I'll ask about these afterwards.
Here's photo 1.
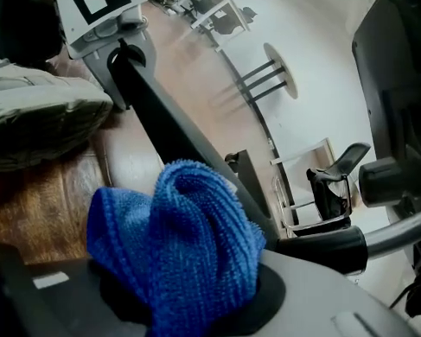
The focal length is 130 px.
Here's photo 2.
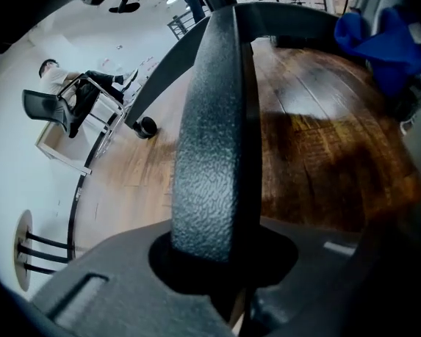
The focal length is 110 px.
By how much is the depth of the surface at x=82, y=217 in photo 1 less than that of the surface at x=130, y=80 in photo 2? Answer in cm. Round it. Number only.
74
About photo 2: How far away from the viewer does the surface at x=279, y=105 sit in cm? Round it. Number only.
15
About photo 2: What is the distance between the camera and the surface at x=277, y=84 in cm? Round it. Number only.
17
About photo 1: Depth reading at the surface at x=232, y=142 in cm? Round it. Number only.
65
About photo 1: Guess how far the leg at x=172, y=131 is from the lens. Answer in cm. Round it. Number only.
13
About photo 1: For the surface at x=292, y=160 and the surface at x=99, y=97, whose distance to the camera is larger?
surface at x=292, y=160
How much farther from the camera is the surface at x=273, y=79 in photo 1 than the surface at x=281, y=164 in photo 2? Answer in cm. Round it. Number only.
188
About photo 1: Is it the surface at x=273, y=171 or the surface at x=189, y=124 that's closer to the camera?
surface at x=189, y=124
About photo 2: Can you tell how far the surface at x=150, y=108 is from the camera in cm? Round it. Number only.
48
